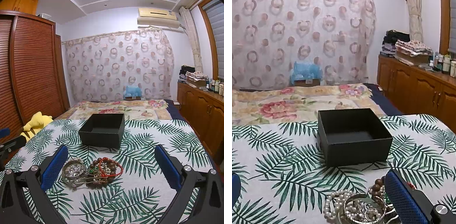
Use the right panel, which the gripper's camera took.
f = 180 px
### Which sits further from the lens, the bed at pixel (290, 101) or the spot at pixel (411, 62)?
The spot at pixel (411, 62)

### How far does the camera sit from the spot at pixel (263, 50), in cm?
Approx. 188.6 centimeters

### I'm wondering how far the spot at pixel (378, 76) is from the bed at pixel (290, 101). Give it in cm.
Approx. 151.7 centimeters

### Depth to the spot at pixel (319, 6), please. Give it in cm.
Approx. 188.6 centimeters

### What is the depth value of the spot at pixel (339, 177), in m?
Approx. 0.306 meters

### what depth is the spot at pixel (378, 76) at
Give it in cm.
Approx. 246.9 centimeters

